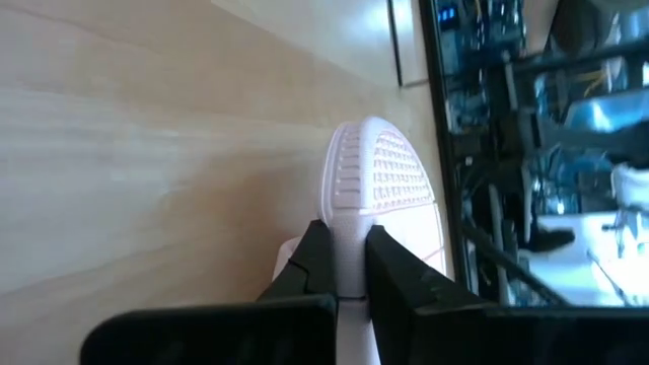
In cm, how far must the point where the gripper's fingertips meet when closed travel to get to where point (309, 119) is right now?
7.4

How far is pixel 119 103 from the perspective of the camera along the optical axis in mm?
85

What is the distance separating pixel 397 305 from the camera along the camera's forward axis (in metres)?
0.07

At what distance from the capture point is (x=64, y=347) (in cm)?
7.1

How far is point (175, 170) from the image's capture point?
9.7cm

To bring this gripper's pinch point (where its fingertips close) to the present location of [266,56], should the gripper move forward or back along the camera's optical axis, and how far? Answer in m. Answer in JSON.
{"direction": "forward", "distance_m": 0.026}

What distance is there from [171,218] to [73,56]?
0.05 m

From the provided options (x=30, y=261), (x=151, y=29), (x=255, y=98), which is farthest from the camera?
(x=255, y=98)

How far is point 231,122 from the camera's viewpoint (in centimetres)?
11.7

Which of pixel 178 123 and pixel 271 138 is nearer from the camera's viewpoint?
pixel 178 123

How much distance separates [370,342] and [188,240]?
60mm

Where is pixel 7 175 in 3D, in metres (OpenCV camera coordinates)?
(-0.065, -0.002, 0.066)

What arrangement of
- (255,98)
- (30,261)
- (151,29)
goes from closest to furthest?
(30,261) → (151,29) → (255,98)

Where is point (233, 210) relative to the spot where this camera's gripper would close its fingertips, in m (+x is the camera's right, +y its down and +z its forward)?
(-0.043, -0.010, 0.005)

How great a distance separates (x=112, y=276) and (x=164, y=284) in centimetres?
1.4

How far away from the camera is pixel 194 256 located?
0.10 m

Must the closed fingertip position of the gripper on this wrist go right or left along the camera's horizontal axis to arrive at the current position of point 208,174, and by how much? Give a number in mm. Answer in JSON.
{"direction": "left", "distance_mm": 49}

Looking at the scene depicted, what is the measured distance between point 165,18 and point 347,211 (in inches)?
3.15

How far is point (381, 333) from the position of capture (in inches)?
3.03

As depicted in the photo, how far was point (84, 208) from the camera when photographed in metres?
0.08

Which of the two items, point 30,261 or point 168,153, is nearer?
point 30,261

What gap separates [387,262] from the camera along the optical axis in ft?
0.25

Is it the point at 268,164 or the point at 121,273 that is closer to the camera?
the point at 121,273

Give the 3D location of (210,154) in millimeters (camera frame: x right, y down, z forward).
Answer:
(-39, -10, 108)

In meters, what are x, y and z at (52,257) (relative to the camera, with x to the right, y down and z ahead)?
(-0.060, 0.015, 0.070)
